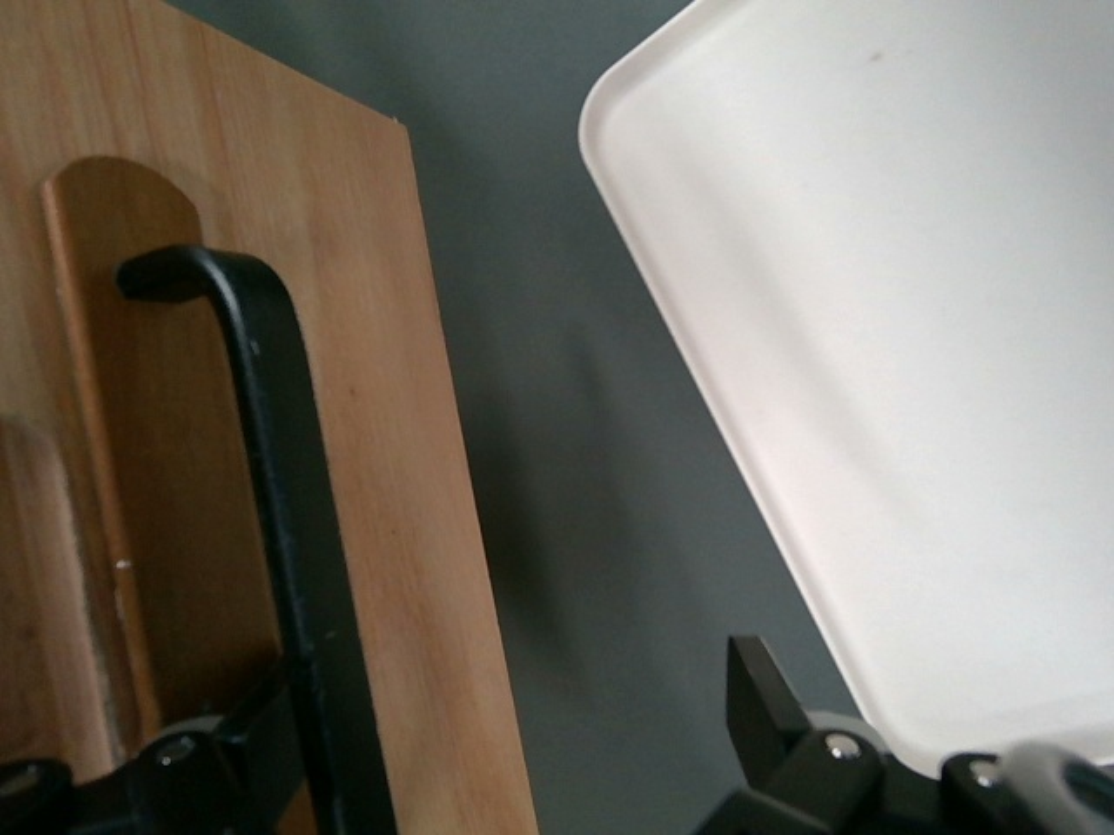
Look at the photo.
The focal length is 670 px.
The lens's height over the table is 343 mm.
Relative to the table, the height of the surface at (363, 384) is 194 mm.
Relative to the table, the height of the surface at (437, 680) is 190 mm.
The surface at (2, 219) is 274 mm above the table.
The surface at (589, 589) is 0 mm above the table.
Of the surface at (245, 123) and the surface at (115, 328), the surface at (245, 123) is lower.
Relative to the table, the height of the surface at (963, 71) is 0 mm.
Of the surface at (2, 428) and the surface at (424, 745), the surface at (2, 428) is higher.
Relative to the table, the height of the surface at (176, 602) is 261 mm.
